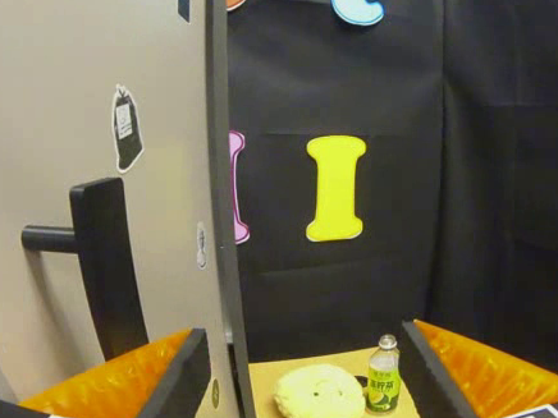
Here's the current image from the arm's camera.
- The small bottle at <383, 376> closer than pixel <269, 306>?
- Yes
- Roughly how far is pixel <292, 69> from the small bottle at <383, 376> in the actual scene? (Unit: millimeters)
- Roughly 850 millimeters.
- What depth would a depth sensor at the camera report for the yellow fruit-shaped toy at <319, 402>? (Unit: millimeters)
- Its depth is about 706 millimeters.
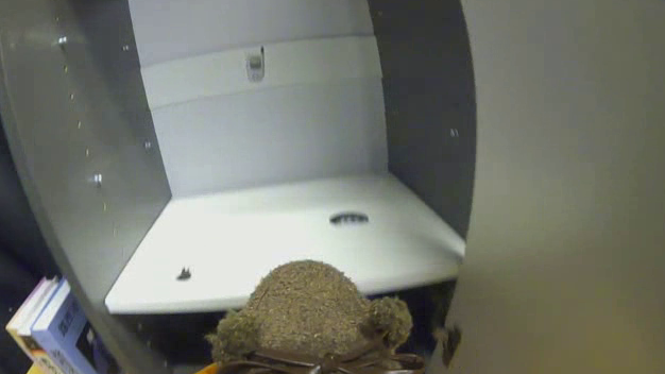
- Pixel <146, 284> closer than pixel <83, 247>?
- No
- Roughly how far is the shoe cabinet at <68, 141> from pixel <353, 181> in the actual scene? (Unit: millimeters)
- Roughly 393 millimeters.
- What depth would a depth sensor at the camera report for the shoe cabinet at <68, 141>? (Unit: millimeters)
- Its depth is about 237 millimeters.
